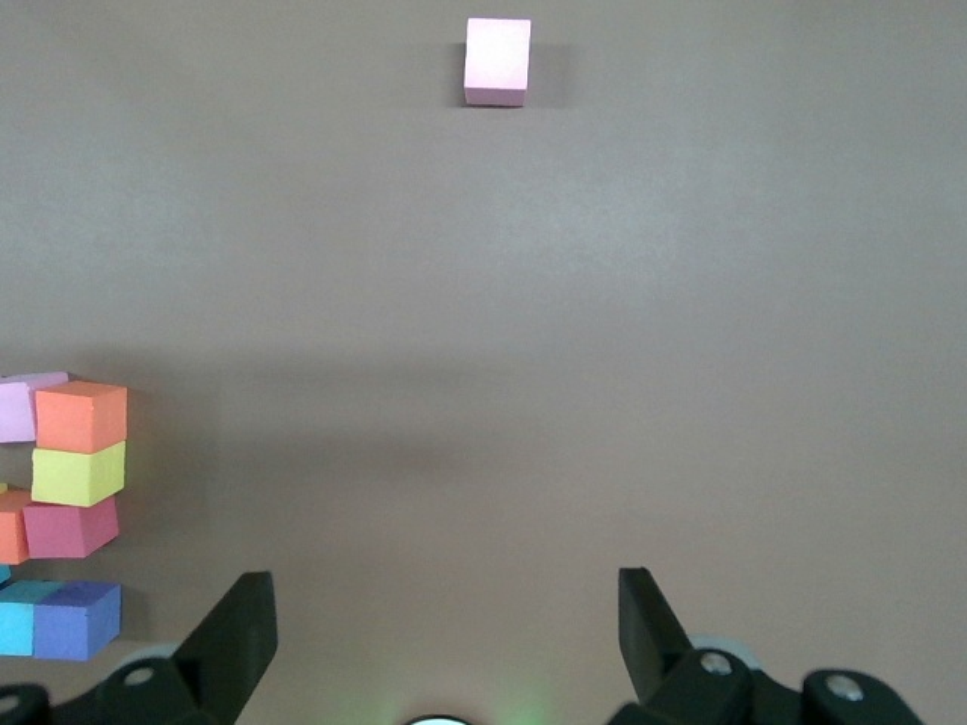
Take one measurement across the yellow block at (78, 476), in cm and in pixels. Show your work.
Real span ≈ 5.6 cm
Endpoints: (77, 453), (81, 504)
Apparent span = √((81 − 77)² + (504 − 453)²) = 51 px
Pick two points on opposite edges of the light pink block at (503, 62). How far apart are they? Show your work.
Real span ≈ 5.7 cm
Endpoints: (466, 61), (528, 64)
Apparent span = √((528 − 466)² + (64 − 61)²) = 62 px
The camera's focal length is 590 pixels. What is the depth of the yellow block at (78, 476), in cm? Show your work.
Depth = focal length × real span / apparent span = 590 × 5.6 / 51 = 64.8 cm
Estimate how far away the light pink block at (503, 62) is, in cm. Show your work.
Depth = focal length × real span / apparent span = 590 × 5.7 / 62 = 54.2 cm
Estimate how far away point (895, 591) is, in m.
0.67
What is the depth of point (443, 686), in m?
0.71
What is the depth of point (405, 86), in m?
0.60
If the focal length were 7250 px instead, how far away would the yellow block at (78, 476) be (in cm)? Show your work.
Depth = focal length × real span / apparent span = 7250 × 5.6 / 51 = 796.1 cm
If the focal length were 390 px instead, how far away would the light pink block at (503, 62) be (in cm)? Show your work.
Depth = focal length × real span / apparent span = 390 × 5.7 / 62 = 35.9 cm
